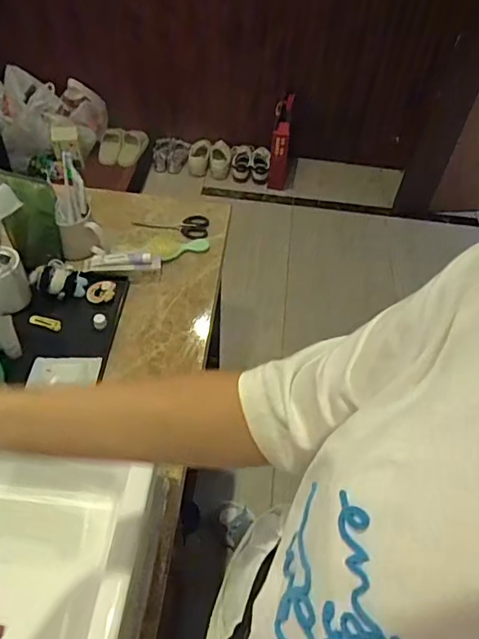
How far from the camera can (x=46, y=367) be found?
0.79 metres

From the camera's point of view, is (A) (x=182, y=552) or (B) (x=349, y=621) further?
(A) (x=182, y=552)

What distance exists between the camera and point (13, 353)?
2.544ft

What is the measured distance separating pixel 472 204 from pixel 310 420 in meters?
1.88

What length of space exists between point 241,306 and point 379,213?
689 mm

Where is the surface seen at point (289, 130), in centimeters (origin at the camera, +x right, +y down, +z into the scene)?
(18.9, -71.9, 190.6)

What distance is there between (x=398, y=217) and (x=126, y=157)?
3.624 ft

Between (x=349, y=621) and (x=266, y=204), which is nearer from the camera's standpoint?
(x=349, y=621)

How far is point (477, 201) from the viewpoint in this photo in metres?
1.91

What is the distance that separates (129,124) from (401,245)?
58.74 inches

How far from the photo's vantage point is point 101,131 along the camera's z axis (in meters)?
2.09

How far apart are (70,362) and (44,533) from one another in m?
0.27

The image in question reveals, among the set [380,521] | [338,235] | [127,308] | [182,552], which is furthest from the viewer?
[338,235]

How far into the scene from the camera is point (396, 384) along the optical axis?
27.1 centimetres

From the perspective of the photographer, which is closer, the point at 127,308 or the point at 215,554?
the point at 127,308

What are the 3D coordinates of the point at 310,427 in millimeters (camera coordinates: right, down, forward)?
(45, 69, 324)

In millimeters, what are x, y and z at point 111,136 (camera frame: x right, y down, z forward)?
(-538, -767, 2101)

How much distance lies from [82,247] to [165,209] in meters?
0.20

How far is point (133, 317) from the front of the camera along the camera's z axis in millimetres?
865

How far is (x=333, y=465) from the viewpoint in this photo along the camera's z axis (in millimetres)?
281

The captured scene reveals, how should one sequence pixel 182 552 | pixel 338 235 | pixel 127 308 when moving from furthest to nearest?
pixel 338 235 → pixel 182 552 → pixel 127 308

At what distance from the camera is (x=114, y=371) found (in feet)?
2.63

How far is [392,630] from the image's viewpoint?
20.2 cm
